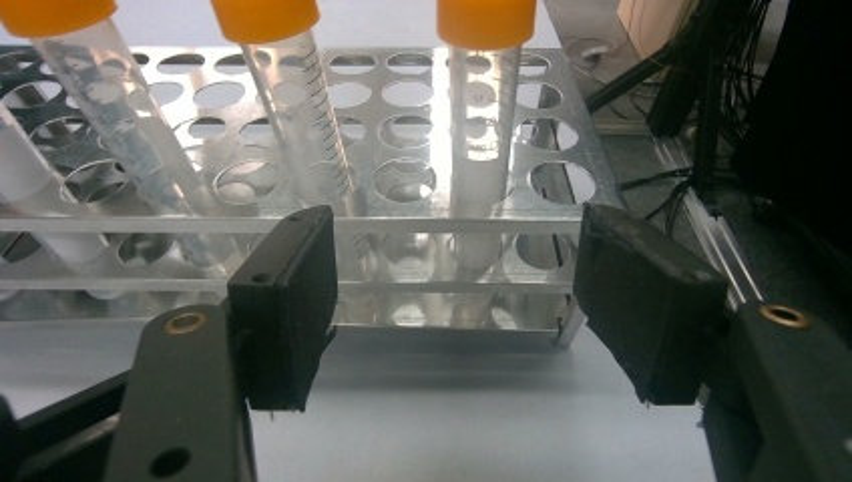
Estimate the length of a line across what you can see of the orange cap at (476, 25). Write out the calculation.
Physical size ≈ 2.0 cm
Edge pixels: (439, 25), (533, 25)
Size in the image = 533 − 439 = 94 px
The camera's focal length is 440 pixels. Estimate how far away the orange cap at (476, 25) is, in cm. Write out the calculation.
Distance from the camera = focal length × physical size / size in the image = 440 × 2.0 / 94 = 9.4 cm
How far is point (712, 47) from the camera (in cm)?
116.6
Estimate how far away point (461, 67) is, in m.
0.10
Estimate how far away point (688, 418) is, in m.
0.16
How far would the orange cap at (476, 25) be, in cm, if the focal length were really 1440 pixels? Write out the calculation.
Distance from the camera = focal length × physical size / size in the image = 1440 × 2.0 / 94 = 30.6 cm
